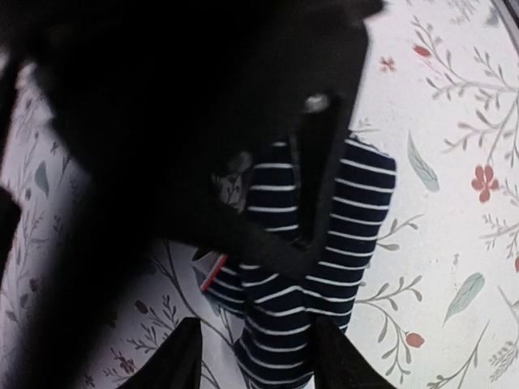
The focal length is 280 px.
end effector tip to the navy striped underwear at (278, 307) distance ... 1.9 cm
